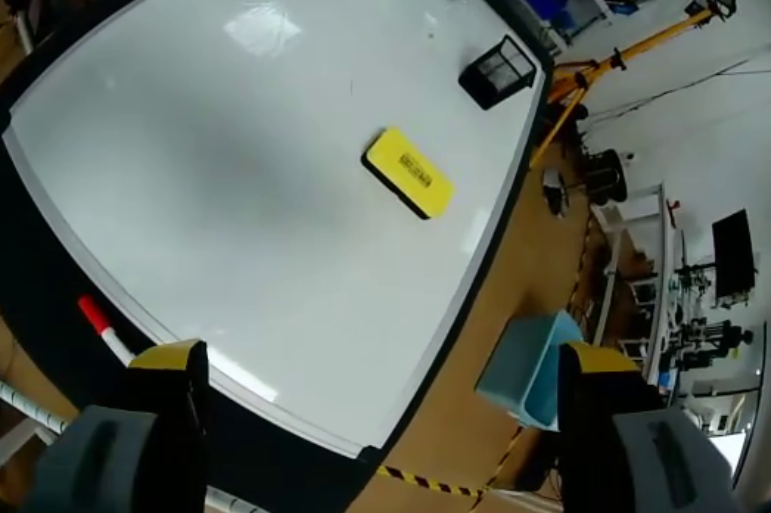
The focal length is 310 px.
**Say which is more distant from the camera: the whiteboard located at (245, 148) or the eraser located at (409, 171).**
It's the eraser.

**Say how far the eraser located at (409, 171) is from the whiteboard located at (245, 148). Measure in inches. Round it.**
Roughly 7 in.

